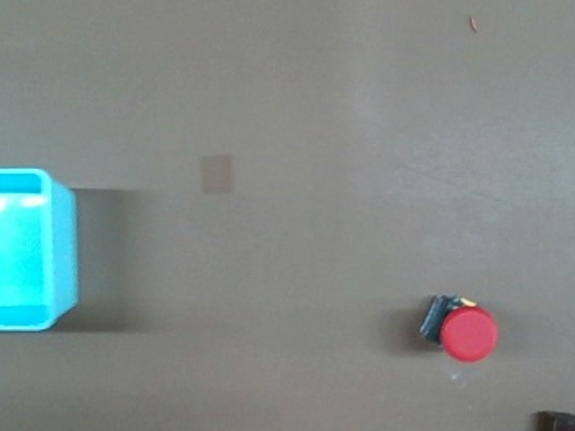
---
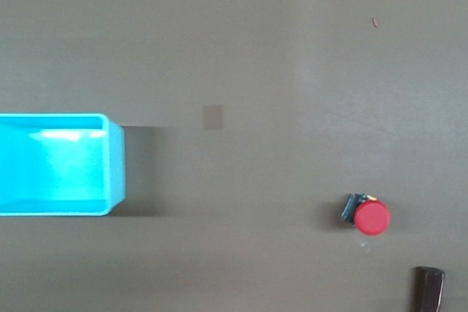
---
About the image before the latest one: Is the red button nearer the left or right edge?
right

